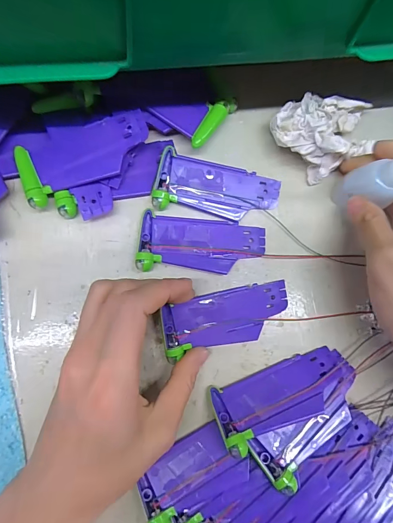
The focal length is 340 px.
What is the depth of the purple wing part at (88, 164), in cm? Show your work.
Endpoints: (21, 181), (146, 124)
Actual size ~ 9.3 cm
Size in the image = sqrt((146 - 21)**2 + (181 - 124)**2) = 137 px
Depth = focal length * actual size / size in the image = 340 * 9.3 / 137 = 23.1 cm
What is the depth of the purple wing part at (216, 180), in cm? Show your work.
Endpoints: (155, 175), (275, 206)
Actual size ~ 9.0 cm
Size in the image = sqrt((275 - 155)**2 + (206 - 175)**2) = 124 px
Depth = focal length * actual size / size in the image = 340 * 9.0 / 124 = 24.7 cm
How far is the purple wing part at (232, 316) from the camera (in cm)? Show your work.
Endpoints: (163, 335), (288, 302)
Actual size ~ 8.8 cm
Size in the image = sqrt((288 - 163)**2 + (335 - 302)**2) = 129 px
Depth = focal length * actual size / size in the image = 340 * 8.8 / 129 = 23.2 cm
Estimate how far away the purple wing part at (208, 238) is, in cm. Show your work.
Endpoints: (140, 234), (264, 253)
Actual size ~ 8.9 cm
Size in the image = sqrt((264 - 140)**2 + (253 - 234)**2) = 125 px
Depth = focal length * actual size / size in the image = 340 * 8.9 / 125 = 24.2 cm
